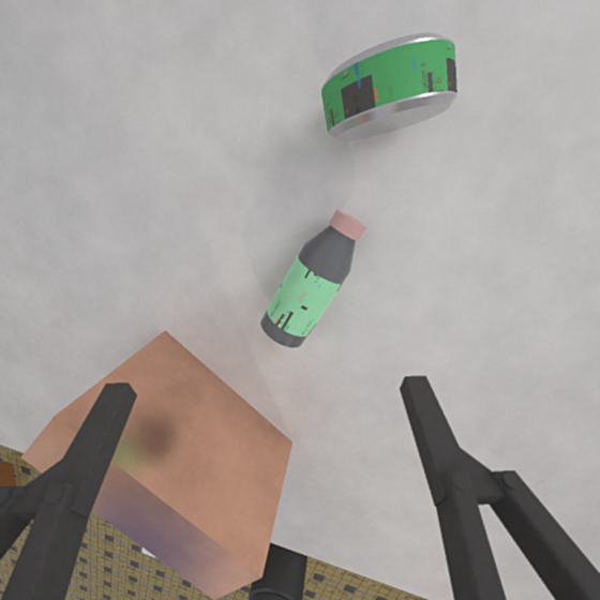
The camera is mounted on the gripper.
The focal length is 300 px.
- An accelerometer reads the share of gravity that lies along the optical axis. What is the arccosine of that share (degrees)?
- 22 deg.
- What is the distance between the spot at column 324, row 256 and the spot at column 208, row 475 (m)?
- 0.224 metres.
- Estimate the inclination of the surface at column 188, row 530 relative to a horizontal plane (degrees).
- 0 deg.
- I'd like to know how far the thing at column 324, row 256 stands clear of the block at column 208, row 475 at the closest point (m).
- 0.111 metres.
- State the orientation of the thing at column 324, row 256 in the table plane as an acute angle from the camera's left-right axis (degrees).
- 61 deg.
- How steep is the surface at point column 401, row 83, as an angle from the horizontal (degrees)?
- 5 deg.
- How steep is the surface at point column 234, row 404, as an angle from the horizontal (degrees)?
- 90 deg.
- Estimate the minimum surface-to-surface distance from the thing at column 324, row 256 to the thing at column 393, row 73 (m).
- 0.050 metres.
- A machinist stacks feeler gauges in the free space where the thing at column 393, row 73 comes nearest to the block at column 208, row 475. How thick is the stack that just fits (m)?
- 0.269 metres.
